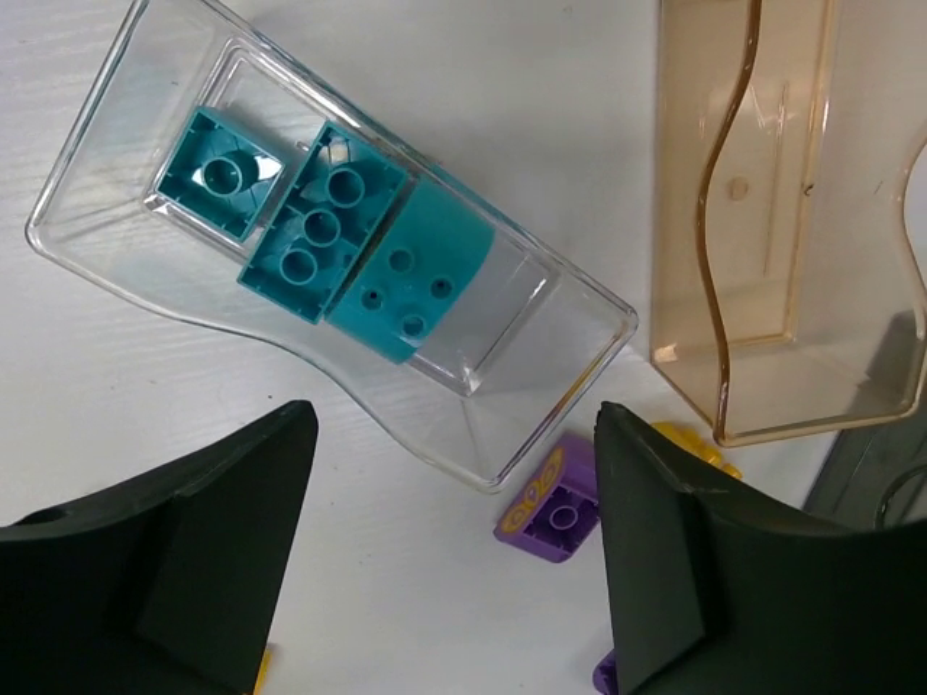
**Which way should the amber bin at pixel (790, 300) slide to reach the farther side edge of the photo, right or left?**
Left.

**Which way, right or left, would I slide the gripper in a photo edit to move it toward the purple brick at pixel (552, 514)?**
Right.

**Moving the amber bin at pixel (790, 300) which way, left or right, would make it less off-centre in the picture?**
Left.

